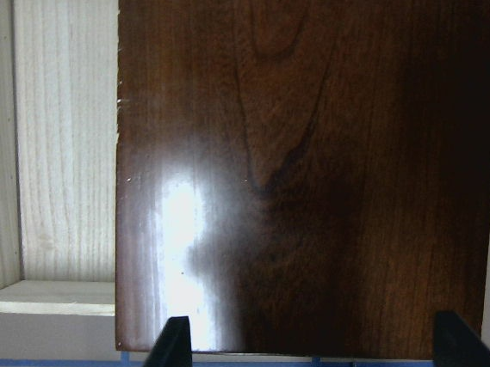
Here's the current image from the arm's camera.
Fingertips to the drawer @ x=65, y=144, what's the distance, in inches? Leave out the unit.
16.0
